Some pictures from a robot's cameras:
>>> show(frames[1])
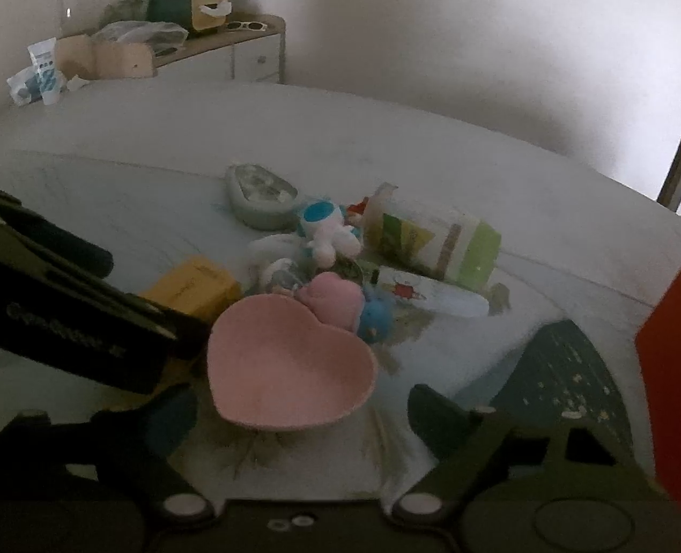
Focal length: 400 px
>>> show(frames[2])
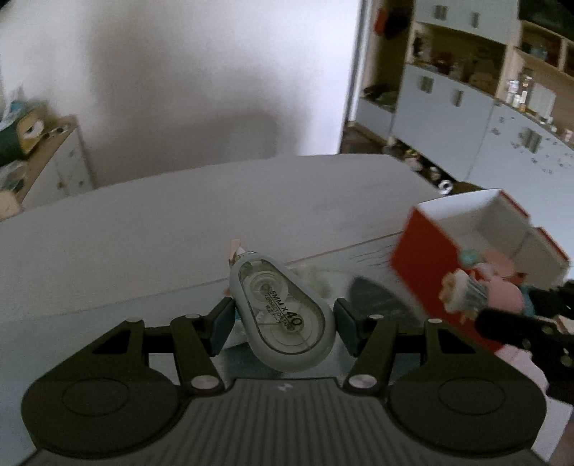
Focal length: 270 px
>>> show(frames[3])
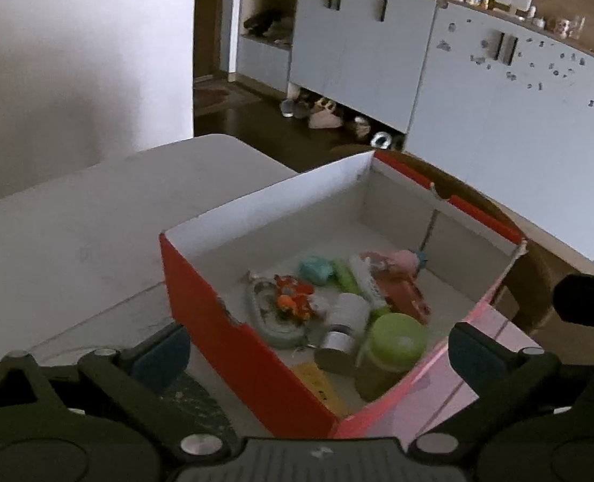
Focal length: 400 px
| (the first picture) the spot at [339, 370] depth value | 15.3 cm |
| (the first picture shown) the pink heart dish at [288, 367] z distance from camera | 15.2 cm |
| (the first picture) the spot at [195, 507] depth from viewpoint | 5.3 cm |
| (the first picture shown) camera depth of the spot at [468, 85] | 92.0 cm |
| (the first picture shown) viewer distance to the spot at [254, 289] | 20.8 cm |
